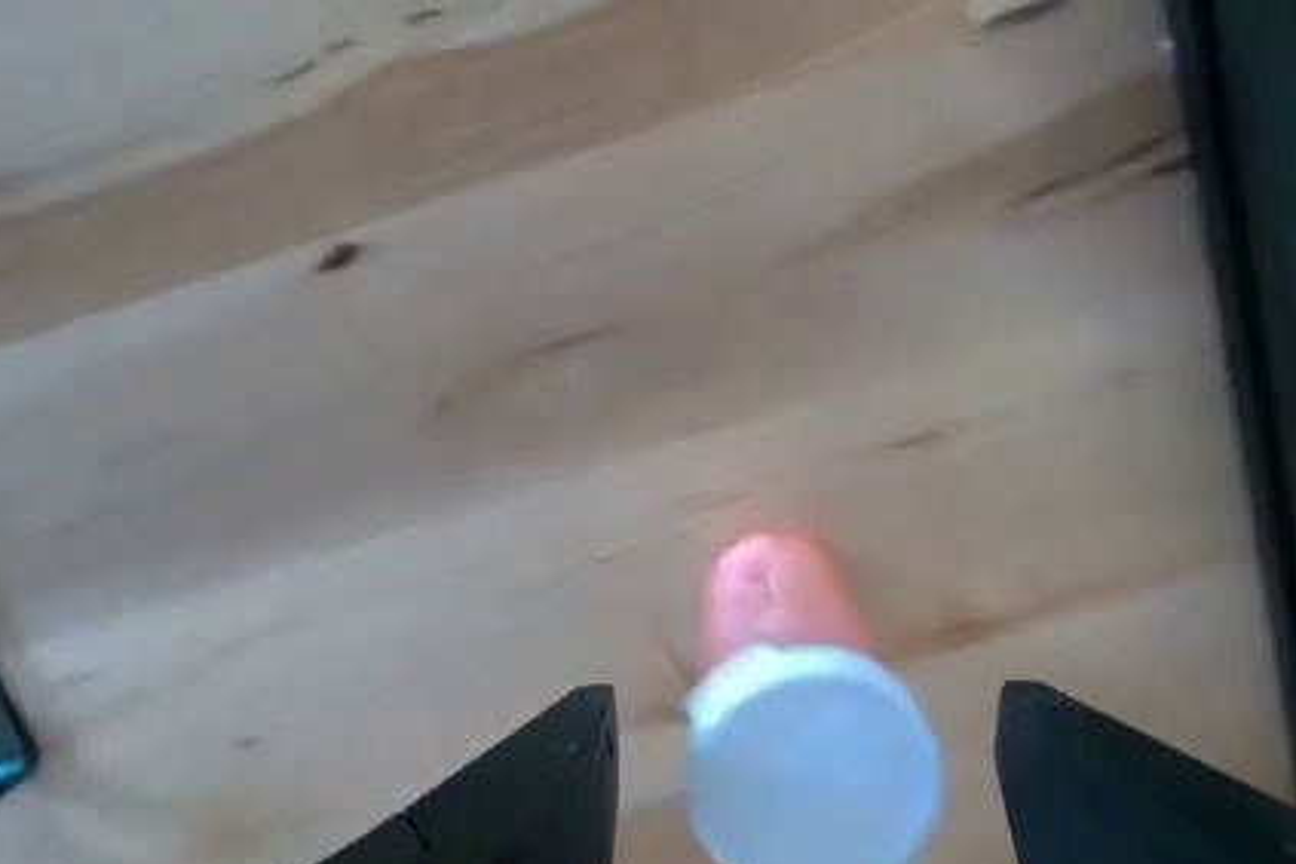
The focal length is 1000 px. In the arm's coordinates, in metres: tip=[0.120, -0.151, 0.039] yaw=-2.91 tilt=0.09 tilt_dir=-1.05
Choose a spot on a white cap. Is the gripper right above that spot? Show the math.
White cap: pixel (816, 755)
Going straight down, the gripper lands at: (825, 723)
Offset right in the image ≈ -0.002 m
Offset up in the image ≈ 0.000 m
Image right, in the arm's axes = (cos(yaw), sin(yaw)) = (cos(-2.91), sin(-2.91)) = (-0.973, -0.230)
Image up, in the arm's axes = (-sin(yaw), cos(yaw)) = (0.230, -0.973)
Move = offset right × image right + offset up × image up = -0.002 × (-0.973, -0.230) + 0.000 × (0.230, -0.973) = (0.002, 0.000) m
New position = tip + move = (0.120, -0.151) + (0.002, 0.000) = (0.122, -0.151) m
Length of the move = √(0.002² + 0.000²) = 0.002 m
Lined up (within 0.02 m)? 0.002 < 0.02, so yes
